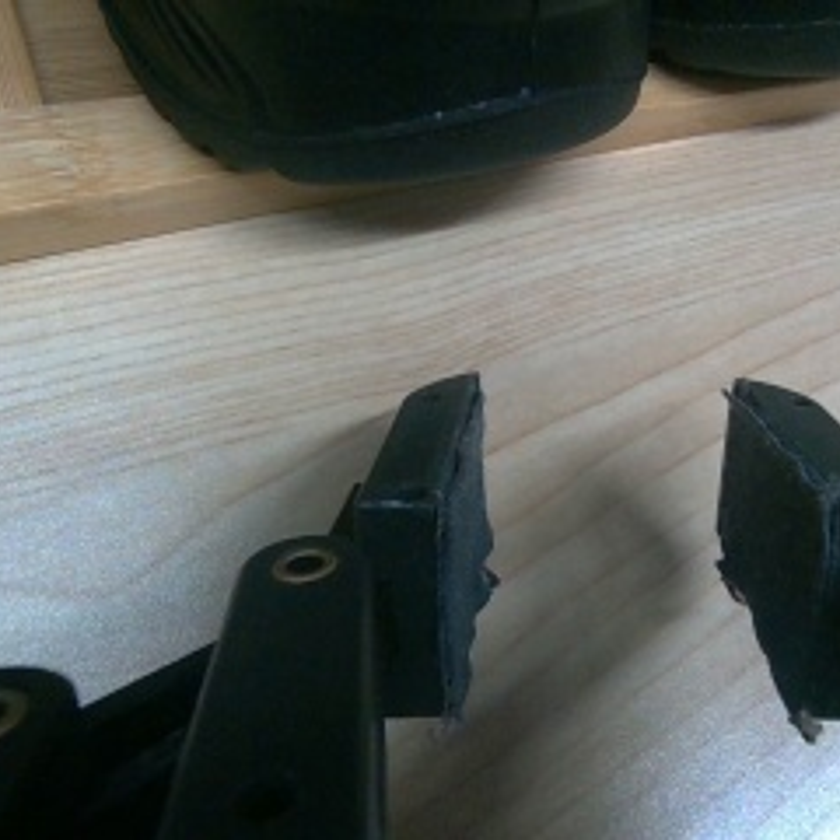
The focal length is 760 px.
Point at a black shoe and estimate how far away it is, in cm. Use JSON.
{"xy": [320, 89], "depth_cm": 9.5}
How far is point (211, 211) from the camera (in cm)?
12.2
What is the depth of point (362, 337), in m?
0.120
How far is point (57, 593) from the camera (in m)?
0.093
